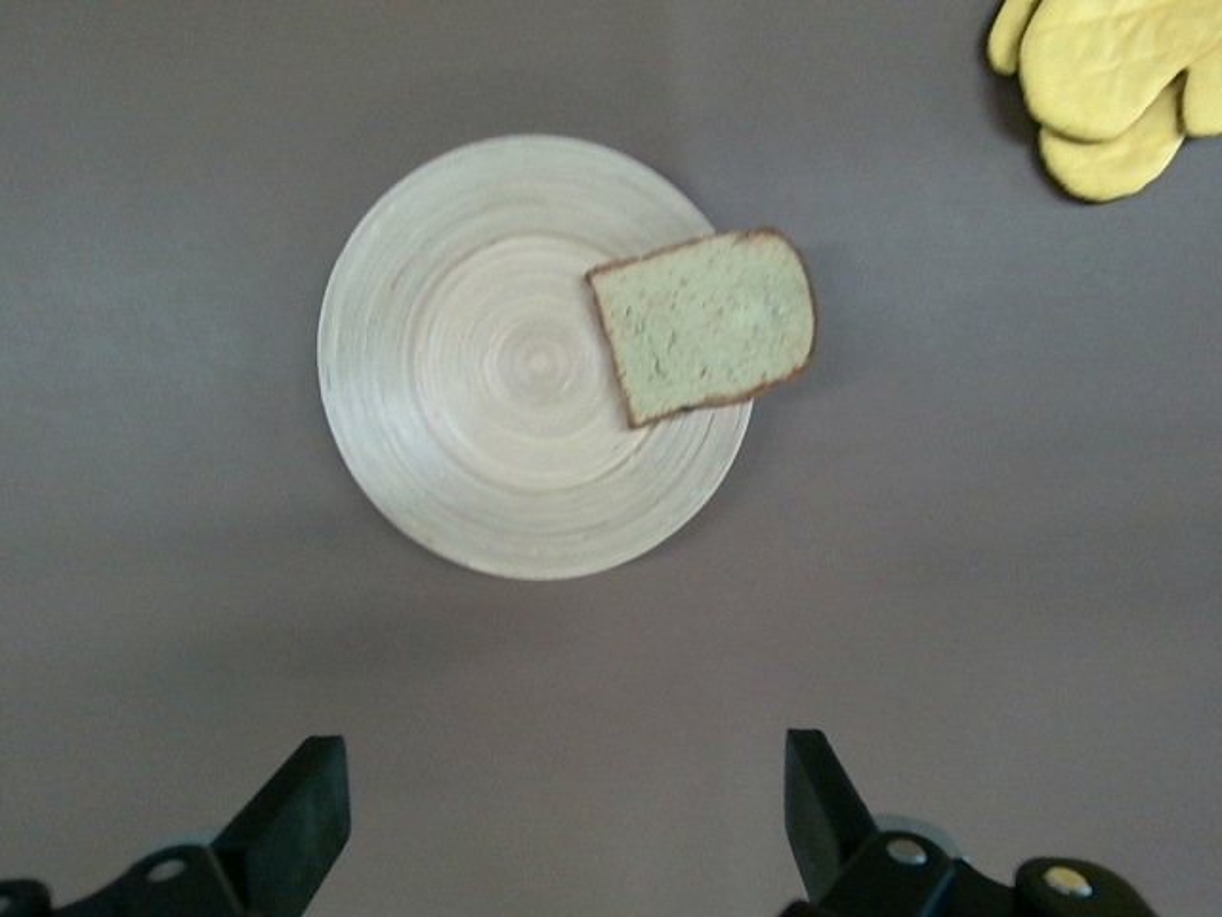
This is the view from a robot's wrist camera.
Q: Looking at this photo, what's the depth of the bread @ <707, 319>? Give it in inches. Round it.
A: The bread @ <707, 319> is at a depth of 20 inches.
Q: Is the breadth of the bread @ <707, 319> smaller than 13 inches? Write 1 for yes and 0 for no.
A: 1
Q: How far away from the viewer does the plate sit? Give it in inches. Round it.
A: The plate sits 21 inches from the camera.
